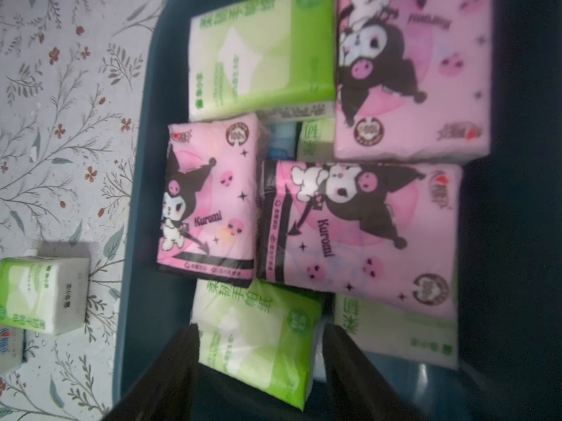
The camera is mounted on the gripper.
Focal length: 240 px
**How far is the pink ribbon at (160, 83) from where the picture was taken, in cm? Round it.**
No pink ribbon visible.

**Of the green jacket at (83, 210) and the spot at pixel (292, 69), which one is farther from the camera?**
No green jacket in this image.

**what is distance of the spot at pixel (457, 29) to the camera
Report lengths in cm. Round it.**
9

